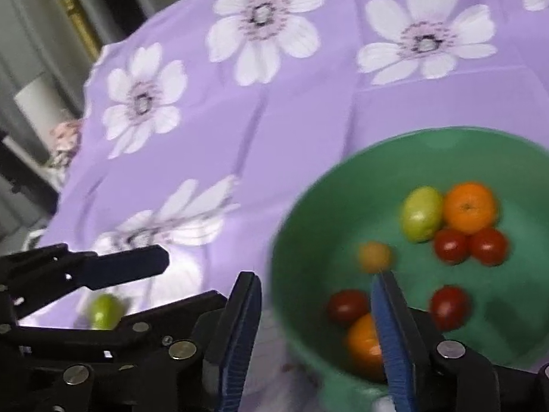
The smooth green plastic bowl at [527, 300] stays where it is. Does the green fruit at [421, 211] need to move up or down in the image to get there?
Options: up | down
down
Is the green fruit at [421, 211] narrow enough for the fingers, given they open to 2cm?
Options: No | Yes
No
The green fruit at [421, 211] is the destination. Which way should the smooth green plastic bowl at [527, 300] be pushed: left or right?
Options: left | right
left
